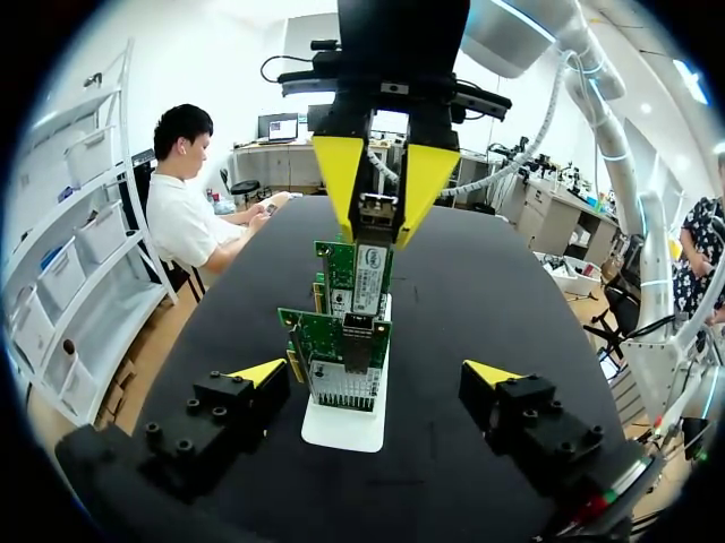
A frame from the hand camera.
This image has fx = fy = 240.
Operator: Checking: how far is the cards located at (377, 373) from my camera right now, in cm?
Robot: Roughly 15.3 centimeters.
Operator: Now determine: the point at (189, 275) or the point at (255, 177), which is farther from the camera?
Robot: The point at (255, 177).
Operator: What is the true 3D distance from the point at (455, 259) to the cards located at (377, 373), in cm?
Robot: Roughly 36.5 centimeters.
